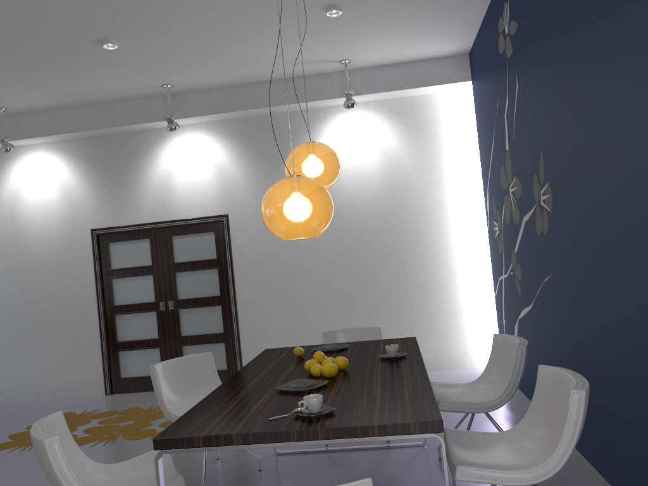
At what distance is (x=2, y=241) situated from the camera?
23.3 ft

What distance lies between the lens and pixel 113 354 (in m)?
6.93

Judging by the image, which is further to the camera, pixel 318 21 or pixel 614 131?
pixel 318 21

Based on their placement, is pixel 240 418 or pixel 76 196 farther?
pixel 76 196

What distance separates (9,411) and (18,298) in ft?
4.51

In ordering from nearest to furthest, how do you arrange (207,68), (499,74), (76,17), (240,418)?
(240,418) → (76,17) → (499,74) → (207,68)

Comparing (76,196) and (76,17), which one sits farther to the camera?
(76,196)

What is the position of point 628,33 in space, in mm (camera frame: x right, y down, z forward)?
(1289, -887, 2380)

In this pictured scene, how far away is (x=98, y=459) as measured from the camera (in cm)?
447

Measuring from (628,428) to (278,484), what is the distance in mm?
2085

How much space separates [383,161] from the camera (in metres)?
6.57

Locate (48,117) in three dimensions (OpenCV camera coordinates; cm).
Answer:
(-331, -151, 674)

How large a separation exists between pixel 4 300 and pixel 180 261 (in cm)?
234

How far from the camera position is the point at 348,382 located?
9.32ft

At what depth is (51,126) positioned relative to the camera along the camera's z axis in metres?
6.73

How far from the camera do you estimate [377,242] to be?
6568 millimetres

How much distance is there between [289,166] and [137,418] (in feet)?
11.5

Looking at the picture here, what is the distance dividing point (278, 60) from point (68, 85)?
225 cm

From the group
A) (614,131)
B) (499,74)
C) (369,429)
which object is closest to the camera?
(369,429)

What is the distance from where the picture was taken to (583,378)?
2428 mm

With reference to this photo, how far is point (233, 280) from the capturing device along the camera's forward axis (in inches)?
266

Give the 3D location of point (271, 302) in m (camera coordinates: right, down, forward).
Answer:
(-0.63, 0.71, 6.70)

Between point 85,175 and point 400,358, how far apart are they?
206 inches
